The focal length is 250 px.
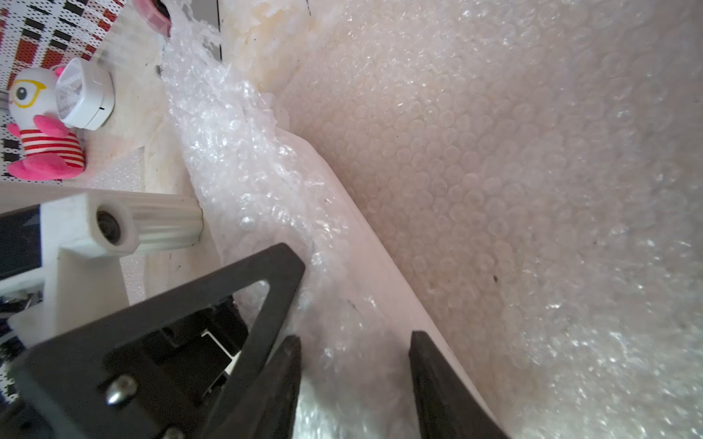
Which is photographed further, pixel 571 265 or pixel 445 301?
pixel 445 301

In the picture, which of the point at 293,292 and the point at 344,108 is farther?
the point at 344,108

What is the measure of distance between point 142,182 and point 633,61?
503 millimetres

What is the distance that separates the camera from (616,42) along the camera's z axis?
0.12m

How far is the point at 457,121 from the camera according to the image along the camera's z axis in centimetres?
14.7

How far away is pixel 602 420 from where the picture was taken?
0.377ft

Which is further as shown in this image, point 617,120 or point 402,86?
point 402,86

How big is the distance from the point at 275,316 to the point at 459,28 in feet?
0.59

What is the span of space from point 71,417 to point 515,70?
0.22m

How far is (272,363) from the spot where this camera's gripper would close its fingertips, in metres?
0.03

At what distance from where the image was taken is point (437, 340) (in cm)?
11.9

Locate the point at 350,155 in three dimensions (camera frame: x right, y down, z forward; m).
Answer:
(-0.002, -0.042, 0.183)

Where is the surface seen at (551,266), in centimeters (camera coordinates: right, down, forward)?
(10.1, 2.4, 12.5)

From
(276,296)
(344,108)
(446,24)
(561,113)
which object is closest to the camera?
(276,296)

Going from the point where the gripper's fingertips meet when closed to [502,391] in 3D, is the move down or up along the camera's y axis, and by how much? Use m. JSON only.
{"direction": "down", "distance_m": 0.039}

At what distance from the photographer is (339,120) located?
18.9cm

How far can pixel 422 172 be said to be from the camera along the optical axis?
156 mm

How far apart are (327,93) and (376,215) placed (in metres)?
0.10

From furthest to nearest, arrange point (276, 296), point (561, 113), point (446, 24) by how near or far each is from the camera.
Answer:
point (446, 24) > point (561, 113) > point (276, 296)

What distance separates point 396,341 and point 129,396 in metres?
0.09

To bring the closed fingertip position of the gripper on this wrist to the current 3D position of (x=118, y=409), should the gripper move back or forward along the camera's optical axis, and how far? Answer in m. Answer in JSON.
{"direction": "back", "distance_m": 0.020}

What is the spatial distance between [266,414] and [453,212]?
0.13m

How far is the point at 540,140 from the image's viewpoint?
0.418ft

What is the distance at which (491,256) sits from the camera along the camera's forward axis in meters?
0.14

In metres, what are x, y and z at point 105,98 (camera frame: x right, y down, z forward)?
(-0.416, -0.184, 0.414)

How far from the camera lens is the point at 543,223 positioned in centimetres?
12.7

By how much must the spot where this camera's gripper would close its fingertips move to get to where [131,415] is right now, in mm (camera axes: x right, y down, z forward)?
(-69, 7, -19)
